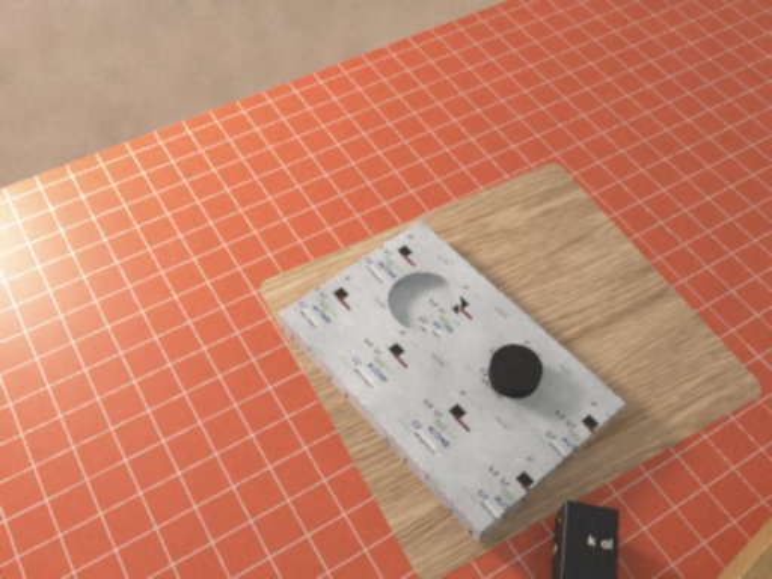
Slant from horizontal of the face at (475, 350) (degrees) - 0°
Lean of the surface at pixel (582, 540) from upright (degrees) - 90°
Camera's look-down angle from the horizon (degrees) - 55°
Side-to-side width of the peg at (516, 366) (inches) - 1.4 inches
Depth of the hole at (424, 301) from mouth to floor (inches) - 0.3 inches
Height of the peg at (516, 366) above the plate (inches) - 0.5 inches
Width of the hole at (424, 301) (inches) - 2.1 inches
